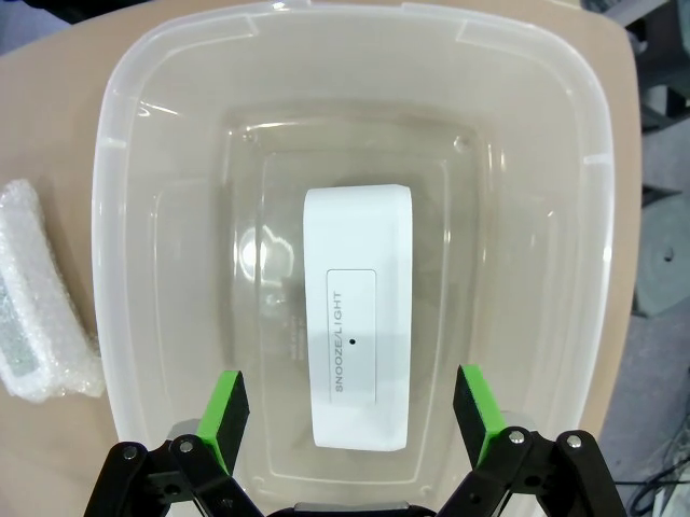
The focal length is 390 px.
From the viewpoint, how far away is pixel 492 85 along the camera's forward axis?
16.1cm

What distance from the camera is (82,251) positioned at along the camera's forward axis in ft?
0.813

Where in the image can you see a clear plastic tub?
(130,214)

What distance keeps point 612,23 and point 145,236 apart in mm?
344

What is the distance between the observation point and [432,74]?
6.28 inches

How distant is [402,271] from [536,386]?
95 millimetres

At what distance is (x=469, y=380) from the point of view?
0.408 ft

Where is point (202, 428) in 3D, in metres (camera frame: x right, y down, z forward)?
(-0.043, 0.048, 0.105)

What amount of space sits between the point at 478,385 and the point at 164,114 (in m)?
0.177

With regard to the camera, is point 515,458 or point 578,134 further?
point 578,134

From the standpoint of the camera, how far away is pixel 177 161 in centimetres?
19.0

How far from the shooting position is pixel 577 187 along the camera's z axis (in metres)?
0.143

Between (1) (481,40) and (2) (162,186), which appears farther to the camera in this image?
(2) (162,186)

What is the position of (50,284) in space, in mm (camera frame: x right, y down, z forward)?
(-214, 13, 228)

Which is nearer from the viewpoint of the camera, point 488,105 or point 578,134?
point 578,134

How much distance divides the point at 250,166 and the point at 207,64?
0.089 m

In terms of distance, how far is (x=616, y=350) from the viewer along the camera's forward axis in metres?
0.245

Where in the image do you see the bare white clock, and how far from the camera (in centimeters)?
(358,312), 17.1 centimeters

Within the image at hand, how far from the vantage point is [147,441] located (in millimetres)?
165
